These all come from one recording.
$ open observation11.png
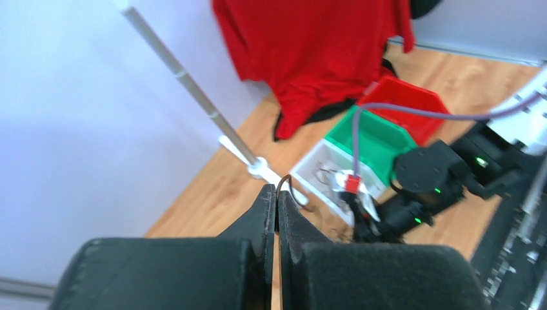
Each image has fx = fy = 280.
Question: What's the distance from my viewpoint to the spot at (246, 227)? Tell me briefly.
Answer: The depth is 8.9cm.

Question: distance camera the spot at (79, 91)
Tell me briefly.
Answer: Approximately 56.7cm.

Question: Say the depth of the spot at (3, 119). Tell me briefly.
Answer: 49.8cm.

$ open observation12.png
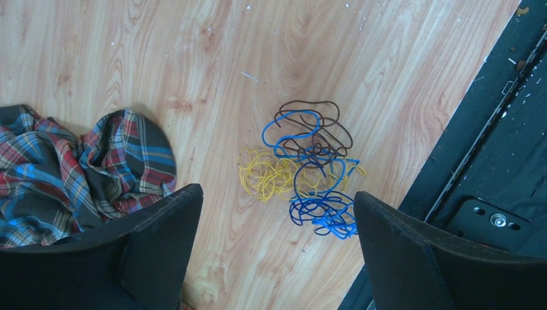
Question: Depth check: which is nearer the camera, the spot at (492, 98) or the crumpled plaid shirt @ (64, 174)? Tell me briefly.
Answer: It's the spot at (492, 98).

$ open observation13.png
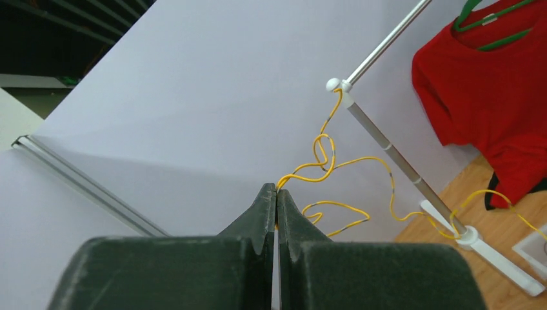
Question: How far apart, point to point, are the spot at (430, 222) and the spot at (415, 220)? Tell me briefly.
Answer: Around 5.4cm.

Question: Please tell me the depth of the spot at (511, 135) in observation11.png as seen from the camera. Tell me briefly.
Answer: I'd say 32.1cm.

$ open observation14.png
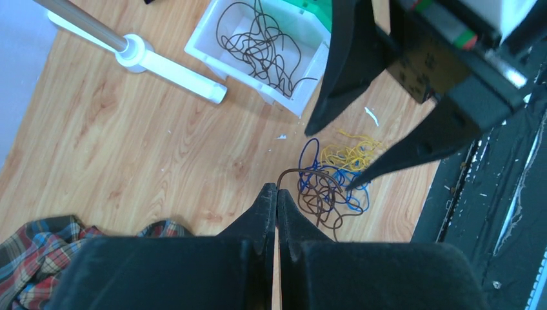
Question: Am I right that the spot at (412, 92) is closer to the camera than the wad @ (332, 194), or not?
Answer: Yes

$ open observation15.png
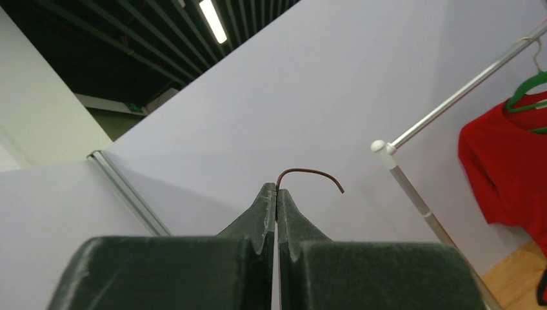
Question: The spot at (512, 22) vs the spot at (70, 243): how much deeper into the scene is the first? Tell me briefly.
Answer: I'd say 22.9cm.

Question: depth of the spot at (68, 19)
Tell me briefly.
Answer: Looks like 202.2cm.

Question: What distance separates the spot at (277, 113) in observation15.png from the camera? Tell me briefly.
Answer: That's 75.1cm.

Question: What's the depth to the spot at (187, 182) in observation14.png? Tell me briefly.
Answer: About 45.2cm.

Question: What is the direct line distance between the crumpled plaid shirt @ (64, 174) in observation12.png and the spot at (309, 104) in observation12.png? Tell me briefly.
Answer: 30.4cm or so.

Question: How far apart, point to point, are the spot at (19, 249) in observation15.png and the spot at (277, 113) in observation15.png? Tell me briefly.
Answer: 58.4cm

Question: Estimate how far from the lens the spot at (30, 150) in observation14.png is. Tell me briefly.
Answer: About 50.6cm.

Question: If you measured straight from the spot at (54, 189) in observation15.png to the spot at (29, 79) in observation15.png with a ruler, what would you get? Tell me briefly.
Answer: I'd say 92.5cm.

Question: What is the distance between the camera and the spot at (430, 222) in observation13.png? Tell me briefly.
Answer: It's about 82.9cm away.

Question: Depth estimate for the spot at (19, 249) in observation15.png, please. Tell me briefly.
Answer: Roughly 44.4cm.

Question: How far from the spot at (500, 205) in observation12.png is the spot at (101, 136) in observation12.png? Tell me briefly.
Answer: Around 45.8cm, point to point.

